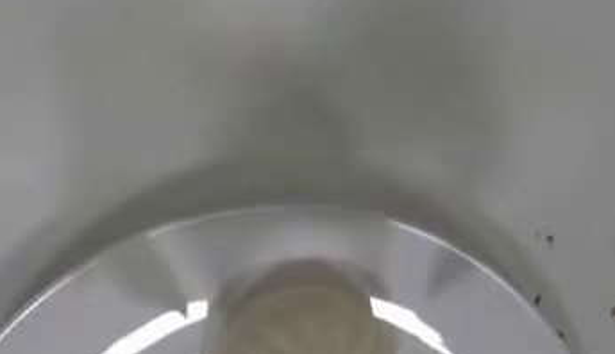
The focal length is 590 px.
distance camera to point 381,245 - 27.5 centimetres.
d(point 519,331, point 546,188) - 7.5 centimetres.
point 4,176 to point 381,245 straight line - 17.1 centimetres.
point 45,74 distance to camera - 26.5 centimetres.
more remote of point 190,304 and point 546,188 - Point 546,188.
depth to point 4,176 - 25.6 centimetres.
